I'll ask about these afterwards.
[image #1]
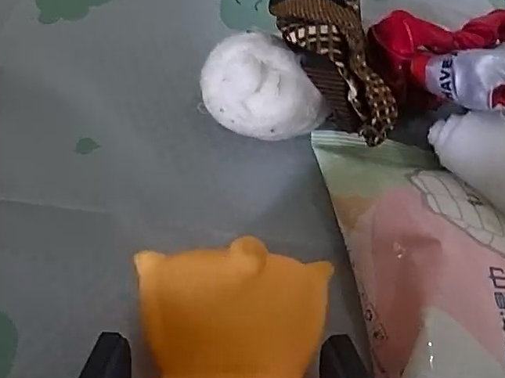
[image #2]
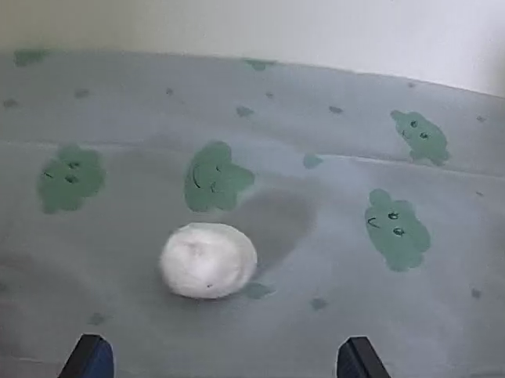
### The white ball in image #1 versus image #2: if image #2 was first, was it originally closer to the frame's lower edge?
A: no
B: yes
B

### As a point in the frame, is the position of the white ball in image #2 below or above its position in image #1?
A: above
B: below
B

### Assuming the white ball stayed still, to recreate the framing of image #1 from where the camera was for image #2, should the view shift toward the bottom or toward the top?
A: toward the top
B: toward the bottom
B

